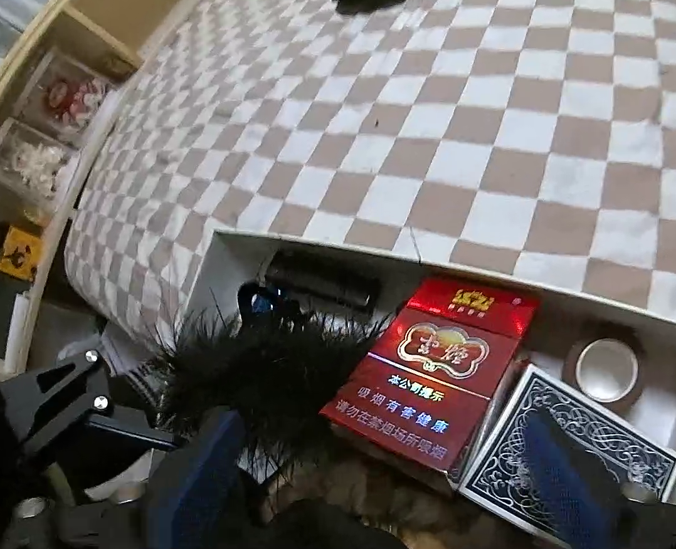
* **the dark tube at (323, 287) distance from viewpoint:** 9.4in
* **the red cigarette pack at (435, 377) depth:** 5.2in
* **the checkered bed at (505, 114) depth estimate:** 9.6in
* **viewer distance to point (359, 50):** 14.3in
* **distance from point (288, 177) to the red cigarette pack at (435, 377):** 9.5in
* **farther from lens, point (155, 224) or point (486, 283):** point (155, 224)
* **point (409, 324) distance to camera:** 6.2in
